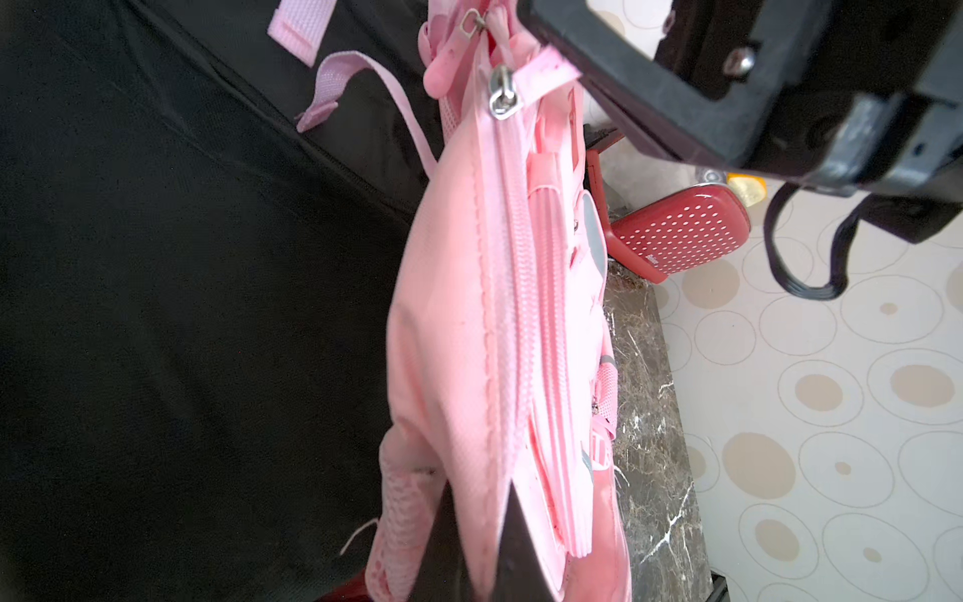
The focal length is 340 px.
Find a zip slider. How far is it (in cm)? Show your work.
Position in the image: (503, 101)
Edge pixels: (494, 67), (508, 117)
Size in pixels = √((508 − 494)² + (117 − 67)²) = 52 px
Physical size ≈ 1.3 cm
Distance = focal length × physical size / size in pixels = 340 × 1.3 / 52 = 8.5 cm
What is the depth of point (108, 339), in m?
0.12
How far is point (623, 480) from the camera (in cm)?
45.7
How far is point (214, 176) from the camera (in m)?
0.15
